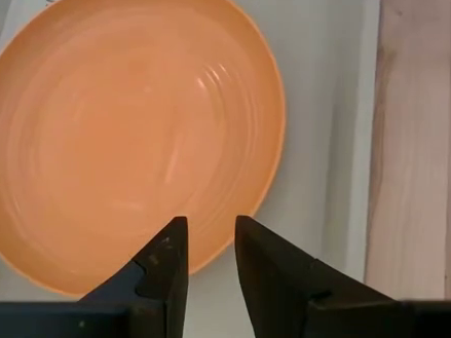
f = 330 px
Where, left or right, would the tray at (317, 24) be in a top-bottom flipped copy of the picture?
right
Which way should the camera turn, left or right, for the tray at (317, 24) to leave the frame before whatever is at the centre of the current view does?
left
